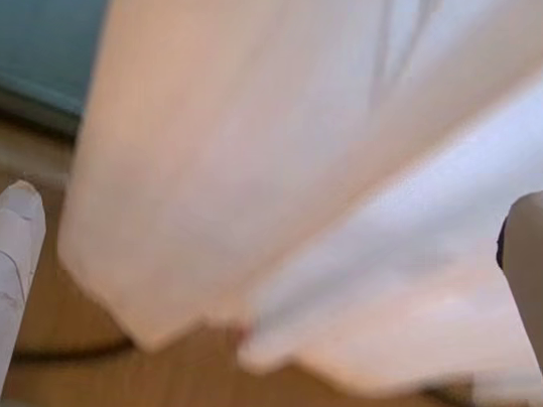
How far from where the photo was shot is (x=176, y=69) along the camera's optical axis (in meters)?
0.597

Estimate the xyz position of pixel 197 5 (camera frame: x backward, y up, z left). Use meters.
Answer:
(-0.523, 0.157, 0.058)

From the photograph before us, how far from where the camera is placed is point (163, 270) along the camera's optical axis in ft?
3.157

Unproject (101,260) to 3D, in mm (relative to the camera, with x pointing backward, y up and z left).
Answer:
(-1029, -94, 275)

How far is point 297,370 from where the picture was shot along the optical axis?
1.248 meters

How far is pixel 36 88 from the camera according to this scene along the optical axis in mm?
1189

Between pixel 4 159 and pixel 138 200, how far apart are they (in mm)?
512

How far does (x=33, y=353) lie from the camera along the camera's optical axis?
1.118 meters

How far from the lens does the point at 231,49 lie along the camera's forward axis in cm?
55.2

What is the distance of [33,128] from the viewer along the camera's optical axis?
4.052ft

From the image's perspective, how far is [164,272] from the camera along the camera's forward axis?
959mm

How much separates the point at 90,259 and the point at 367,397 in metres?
0.614

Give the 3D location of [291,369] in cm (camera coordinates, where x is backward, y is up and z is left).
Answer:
(-124.4, -32.5, -4.1)

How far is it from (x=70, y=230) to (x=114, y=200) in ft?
0.658

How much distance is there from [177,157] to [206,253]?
190 mm

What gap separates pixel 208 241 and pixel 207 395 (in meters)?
0.462

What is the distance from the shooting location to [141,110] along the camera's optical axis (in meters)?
0.672
